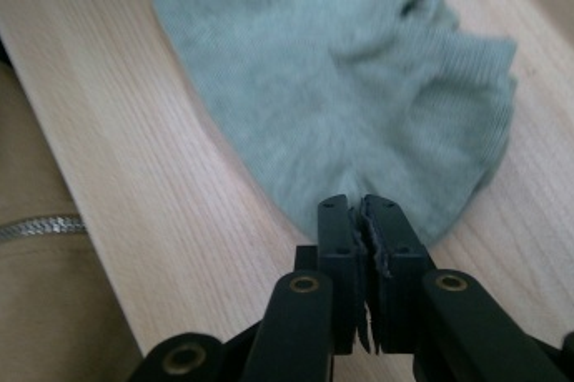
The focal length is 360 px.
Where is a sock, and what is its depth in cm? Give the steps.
Position in the image: (346, 92)
Endpoints: (217, 122), (509, 122)
Apparent span = 509 - 217 = 292 px
True span ≈ 9.4 cm
Distance from the camera = focal length × true span / apparent span = 360 × 9.4 / 292 = 11.6 cm
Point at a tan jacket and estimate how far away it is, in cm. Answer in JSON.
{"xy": [24, 249], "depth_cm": 15.1}
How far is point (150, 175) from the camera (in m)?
0.132
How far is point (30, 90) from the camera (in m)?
0.146
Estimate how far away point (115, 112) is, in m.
0.138
